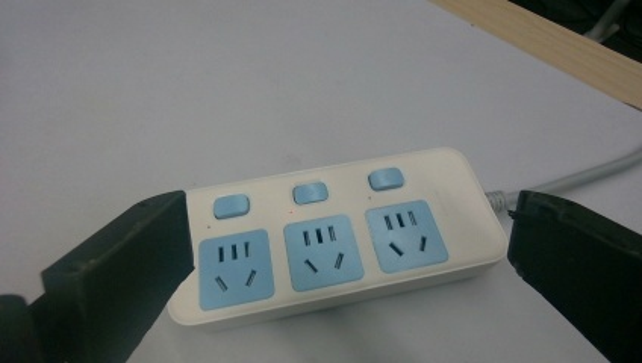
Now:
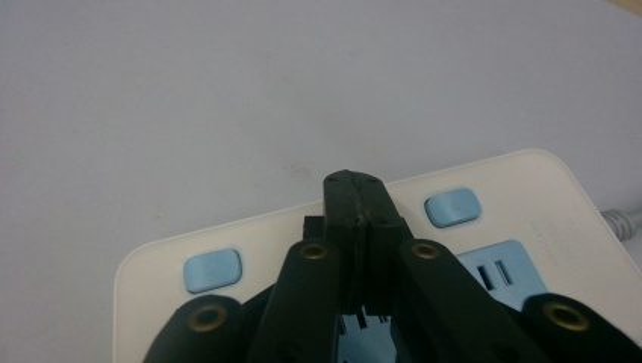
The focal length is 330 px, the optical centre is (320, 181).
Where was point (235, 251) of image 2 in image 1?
[246, 196]
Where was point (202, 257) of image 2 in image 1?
[225, 198]
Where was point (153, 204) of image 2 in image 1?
[191, 175]
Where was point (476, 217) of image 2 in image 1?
[400, 185]
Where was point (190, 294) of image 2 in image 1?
[216, 218]
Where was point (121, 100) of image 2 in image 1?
[172, 105]
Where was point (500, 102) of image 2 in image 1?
[442, 121]
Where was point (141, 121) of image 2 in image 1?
[185, 120]
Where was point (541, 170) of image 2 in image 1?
[448, 160]
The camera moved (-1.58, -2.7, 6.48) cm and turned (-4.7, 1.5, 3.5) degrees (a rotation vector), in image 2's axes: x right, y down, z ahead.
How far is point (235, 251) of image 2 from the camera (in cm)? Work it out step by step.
In image 1: (246, 196)
Lens distortion: small
Corrected for the turn = (246, 196) rotated by (4.7, -1.5, -3.5) degrees = (237, 174)
Disparity in y = 174 - 251 = -77 px
Pixels from centre = 174 - 181 = -7 px
Depth = (focal length × move down - pixels from centre × move ahead) / disparity = (330 × (-2.7) - (-7) × 6.48) / (-77) = (-891 - (-45.36)) / (-77) = -845.64 / (-77) = 11.0 cm
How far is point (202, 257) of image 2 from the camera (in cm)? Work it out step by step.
In image 1: (225, 198)
Lens distortion: small
Corrected for the turn = (225, 198) rotated by (4.7, -1.5, -3.5) degrees = (216, 177)
Disparity in y = 177 - 257 = -80 px
Pixels from centre = 177 - 181 = -4 px
Depth = (focal length × move down - pixels from centre × move ahead) / disparity = (330 × (-2.7) - (-4) × 6.48) / (-80) = (-891 - (-25.92)) / (-80) = -865.08 / (-80) = 10.8 cm
